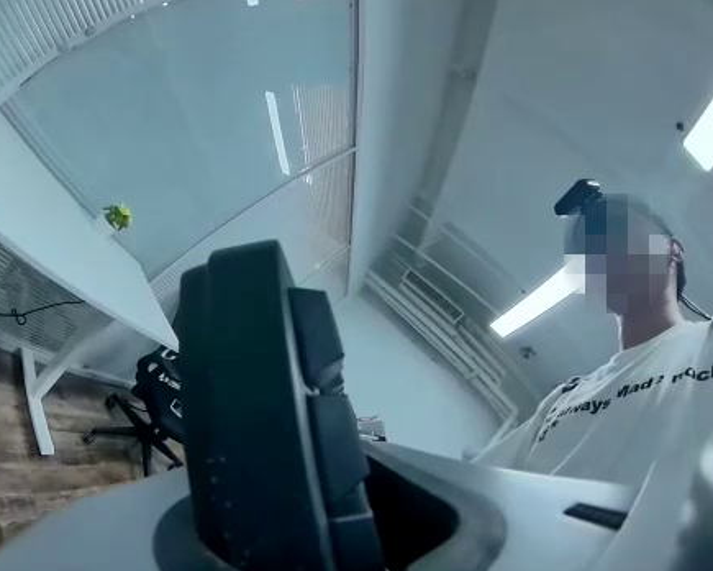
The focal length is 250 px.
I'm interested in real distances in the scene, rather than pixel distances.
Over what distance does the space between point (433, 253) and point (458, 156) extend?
1.20 meters

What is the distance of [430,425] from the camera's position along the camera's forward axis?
2725 millimetres

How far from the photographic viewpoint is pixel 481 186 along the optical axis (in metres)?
2.08

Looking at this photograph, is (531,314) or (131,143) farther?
(531,314)

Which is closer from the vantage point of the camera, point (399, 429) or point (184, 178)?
point (184, 178)

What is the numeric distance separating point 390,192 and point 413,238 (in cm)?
92.6

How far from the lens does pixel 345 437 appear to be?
0.240 ft

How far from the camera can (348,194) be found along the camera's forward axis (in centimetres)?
189.3

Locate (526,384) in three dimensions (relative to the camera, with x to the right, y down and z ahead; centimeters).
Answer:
(220.3, 117.5, 272.9)

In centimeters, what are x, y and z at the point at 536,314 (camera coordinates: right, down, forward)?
(142.0, 18.5, 176.1)

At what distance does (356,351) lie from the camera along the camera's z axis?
3056 mm

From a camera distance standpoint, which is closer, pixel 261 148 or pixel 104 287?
pixel 104 287

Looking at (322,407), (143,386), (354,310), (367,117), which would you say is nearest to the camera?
(322,407)

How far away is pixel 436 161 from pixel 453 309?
5.177ft

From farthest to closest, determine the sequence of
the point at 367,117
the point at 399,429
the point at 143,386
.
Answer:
the point at 399,429
the point at 367,117
the point at 143,386

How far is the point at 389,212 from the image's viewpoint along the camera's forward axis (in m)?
2.54

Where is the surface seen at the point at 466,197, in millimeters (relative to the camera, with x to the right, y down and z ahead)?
(1034, -833, 2261)

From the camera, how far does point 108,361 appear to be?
1.02 m

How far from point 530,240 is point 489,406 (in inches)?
87.23

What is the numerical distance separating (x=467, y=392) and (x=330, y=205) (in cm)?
286.1

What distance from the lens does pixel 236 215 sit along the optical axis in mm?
1263

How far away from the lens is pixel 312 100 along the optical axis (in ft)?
3.75

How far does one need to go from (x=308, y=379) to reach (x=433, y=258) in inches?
124.25
